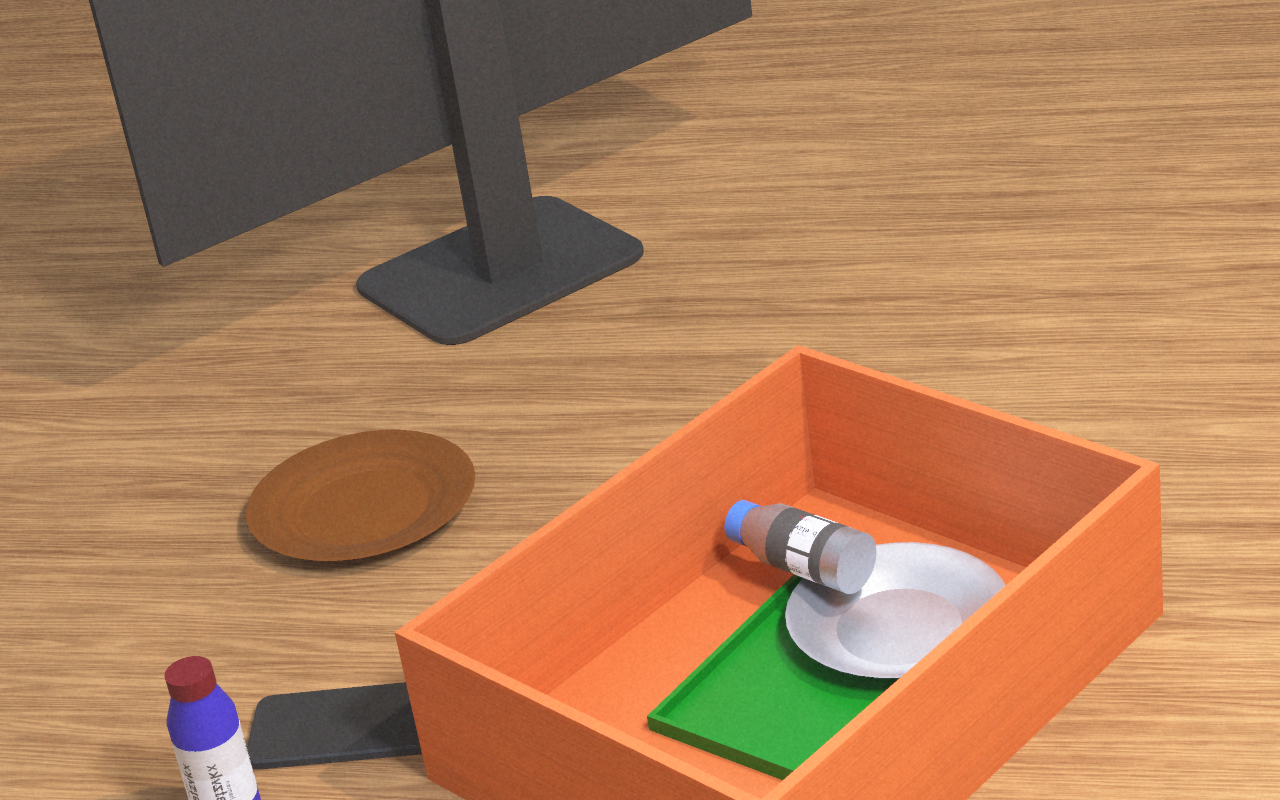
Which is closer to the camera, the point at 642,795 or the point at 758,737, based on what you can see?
the point at 642,795

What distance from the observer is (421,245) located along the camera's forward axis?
222.1 centimetres

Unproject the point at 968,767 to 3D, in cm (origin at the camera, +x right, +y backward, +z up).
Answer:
(20.0, -147.9, -22.4)

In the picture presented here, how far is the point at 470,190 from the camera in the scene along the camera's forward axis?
2075mm

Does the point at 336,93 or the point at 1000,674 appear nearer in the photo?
the point at 1000,674

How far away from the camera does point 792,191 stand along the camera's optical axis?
7.269 ft

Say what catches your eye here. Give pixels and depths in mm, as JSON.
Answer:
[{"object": "bottle", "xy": [207, 734], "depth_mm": 1511}]

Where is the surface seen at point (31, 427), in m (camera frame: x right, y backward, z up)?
(-0.509, -2.029, -0.023)

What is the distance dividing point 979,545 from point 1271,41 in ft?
2.882

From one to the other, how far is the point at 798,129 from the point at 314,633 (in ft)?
2.720

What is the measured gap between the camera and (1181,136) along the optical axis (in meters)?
2.208

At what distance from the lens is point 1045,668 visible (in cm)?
151.8

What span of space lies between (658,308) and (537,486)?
272 millimetres

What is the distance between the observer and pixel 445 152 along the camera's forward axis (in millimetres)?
2385

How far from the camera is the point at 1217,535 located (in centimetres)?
168.5

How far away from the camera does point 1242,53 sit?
7.677 feet

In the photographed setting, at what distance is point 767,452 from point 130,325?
2.291 feet

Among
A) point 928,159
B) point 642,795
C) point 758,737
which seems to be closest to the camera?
point 642,795
